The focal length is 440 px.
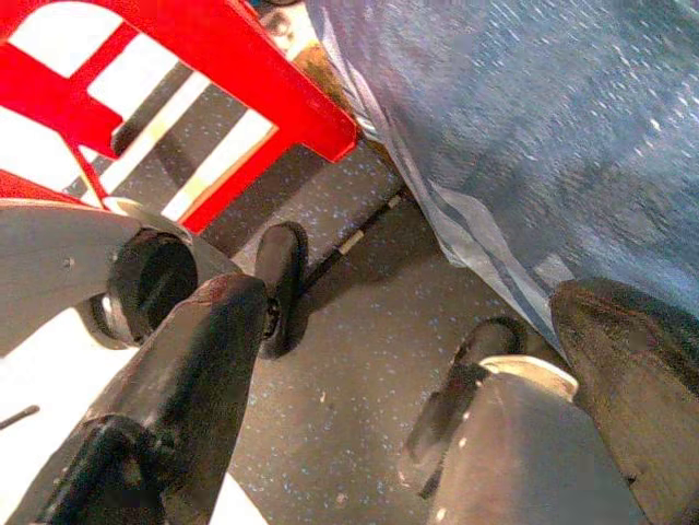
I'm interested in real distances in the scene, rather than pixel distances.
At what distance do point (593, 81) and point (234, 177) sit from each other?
0.484 meters

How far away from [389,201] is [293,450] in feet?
1.322

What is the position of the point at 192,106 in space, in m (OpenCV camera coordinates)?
(-0.262, -0.251, 0.734)

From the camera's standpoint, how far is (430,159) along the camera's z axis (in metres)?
0.258

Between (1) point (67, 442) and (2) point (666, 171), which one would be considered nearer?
(1) point (67, 442)

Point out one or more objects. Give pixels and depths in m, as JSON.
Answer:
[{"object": "floor", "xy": [338, 360], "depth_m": 0.655}]

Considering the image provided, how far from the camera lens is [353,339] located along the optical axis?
2.130 feet

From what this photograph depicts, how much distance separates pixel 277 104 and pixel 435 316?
1.129 ft

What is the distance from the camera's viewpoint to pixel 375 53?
0.246m

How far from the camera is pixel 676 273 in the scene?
0.149 metres

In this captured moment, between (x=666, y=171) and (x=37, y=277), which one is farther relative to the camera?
(x=37, y=277)

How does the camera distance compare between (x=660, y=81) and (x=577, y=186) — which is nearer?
(x=660, y=81)

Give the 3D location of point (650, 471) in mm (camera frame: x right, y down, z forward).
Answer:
(49, 35, 71)

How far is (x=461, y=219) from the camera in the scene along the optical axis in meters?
0.290

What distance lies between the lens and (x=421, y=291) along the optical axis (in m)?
0.622

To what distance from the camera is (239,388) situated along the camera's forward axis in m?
0.080

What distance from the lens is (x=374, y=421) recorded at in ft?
2.089

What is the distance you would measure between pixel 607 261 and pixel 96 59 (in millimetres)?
803
